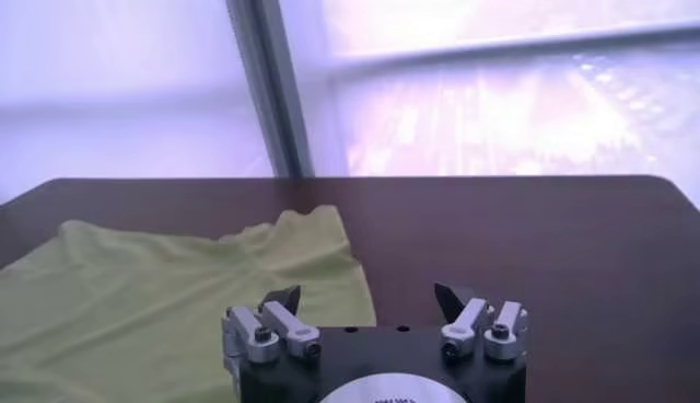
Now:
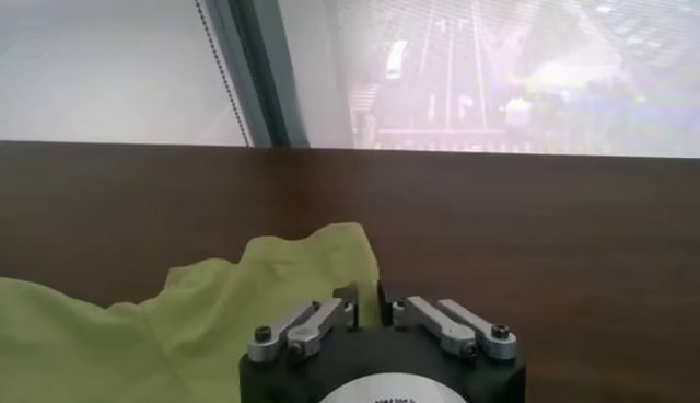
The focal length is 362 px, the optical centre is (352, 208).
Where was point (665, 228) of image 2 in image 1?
[474, 236]
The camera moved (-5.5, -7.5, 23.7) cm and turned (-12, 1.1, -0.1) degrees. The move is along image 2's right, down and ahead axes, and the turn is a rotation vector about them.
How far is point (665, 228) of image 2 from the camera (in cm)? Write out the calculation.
In image 1: (474, 236)
Lens distortion: small
Without the rotation = (474, 236) rotated by (12, -1.1, 0.1) degrees = (467, 160)
Shift in x = 467 − 665 = -198 px
Pixels from centre = 467 − 352 = 115 px
Depth = (focal length × move right − pixels from centre × move ahead) ÷ shift = (362 × (-5.5) − 115 × 23.7) ÷ (-198) = (-1991 − 2725.5) ÷ (-198) = -4716.5 ÷ (-198) = 23.8 cm
